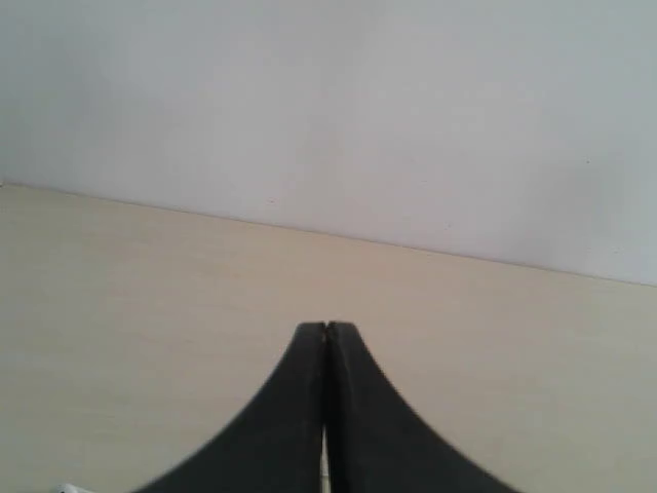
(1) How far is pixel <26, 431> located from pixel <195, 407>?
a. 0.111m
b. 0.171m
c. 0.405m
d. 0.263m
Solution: a
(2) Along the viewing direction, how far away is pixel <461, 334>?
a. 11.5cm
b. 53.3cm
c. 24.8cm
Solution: b
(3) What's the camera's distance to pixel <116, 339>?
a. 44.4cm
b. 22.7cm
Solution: a
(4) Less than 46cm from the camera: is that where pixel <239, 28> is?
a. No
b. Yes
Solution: a
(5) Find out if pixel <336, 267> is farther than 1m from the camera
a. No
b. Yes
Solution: a
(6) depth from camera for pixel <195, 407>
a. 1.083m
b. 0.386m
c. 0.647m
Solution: b
